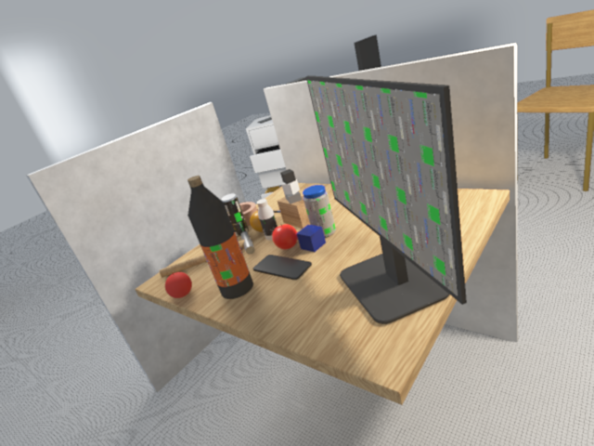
Question: If I'm looking through this camera, how far away is the phone located at (282, 267)? Reply in plain English.
Answer: That's 1.025 meters.

Question: If I'm looking through this camera, how far away is the block located at (293, 213)? Reply in plain English.
Answer: That's 1.205 meters.

Question: If I'm looking through this camera, how far away is the monitor located at (394, 188)? Reply in plain English.
Answer: That's 0.656 meters.

Question: If I'm looking through this camera, how far away is the spot at pixel (213, 230)? Reply in plain English.
Answer: That's 0.884 meters.

